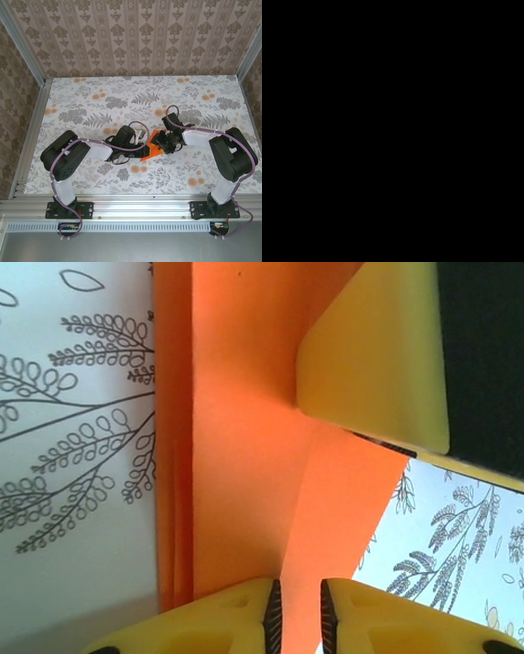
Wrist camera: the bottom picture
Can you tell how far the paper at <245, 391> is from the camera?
3 in
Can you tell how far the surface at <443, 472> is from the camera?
6 in
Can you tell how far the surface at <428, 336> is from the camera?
2 in
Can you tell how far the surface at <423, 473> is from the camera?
6 in
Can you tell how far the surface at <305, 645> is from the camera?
4 in
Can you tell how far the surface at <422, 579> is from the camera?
6 in
